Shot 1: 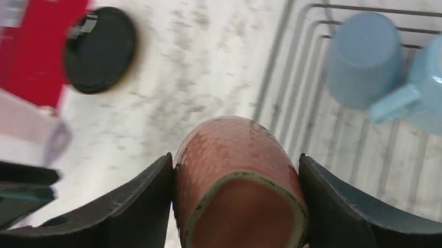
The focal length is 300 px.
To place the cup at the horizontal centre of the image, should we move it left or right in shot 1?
Left
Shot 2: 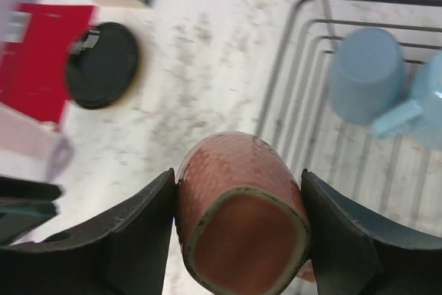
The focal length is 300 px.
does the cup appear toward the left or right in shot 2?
Right
